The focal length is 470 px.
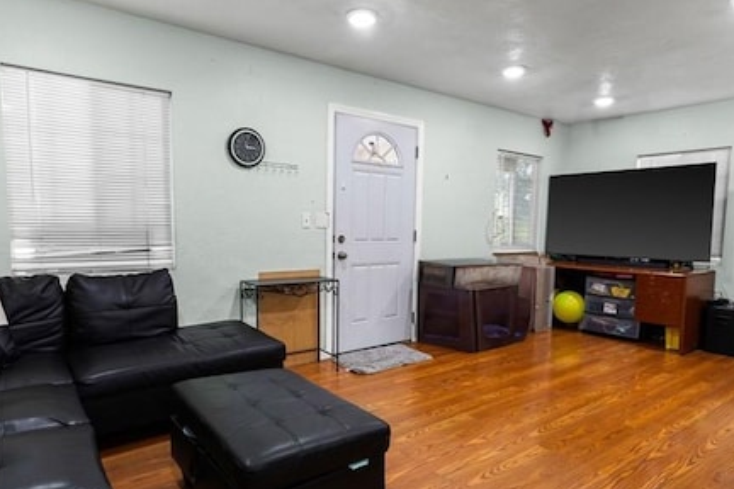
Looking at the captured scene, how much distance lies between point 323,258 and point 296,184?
2.19 ft

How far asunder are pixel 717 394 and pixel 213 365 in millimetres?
3407

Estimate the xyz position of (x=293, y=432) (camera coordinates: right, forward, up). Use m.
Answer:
(-0.26, 1.62, -0.66)

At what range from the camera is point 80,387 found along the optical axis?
2.23 metres

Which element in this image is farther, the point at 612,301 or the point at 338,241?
the point at 612,301

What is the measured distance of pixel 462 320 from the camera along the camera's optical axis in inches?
167

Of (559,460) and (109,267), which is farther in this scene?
(109,267)

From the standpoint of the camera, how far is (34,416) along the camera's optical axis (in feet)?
5.76

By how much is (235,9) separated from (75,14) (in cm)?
95

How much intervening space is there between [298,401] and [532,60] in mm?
3171

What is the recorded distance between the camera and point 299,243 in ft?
12.7

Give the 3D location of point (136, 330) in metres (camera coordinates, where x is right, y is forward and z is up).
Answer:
(-1.38, 2.84, -0.52)

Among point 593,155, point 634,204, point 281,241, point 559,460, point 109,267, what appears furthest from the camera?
point 593,155

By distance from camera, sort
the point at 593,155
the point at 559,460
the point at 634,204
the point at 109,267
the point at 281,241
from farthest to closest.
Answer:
the point at 593,155
the point at 634,204
the point at 281,241
the point at 109,267
the point at 559,460

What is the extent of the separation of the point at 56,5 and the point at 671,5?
11.7ft

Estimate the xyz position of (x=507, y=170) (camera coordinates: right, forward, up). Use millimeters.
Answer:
(1642, 5502, 852)

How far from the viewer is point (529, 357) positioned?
13.5 ft

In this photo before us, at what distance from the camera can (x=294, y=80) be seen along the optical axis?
377 centimetres

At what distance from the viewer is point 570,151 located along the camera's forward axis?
6009 millimetres

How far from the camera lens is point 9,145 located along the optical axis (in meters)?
2.76

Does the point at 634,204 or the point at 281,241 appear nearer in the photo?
the point at 281,241

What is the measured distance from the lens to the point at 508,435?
2594 millimetres

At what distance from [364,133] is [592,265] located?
2.88 meters
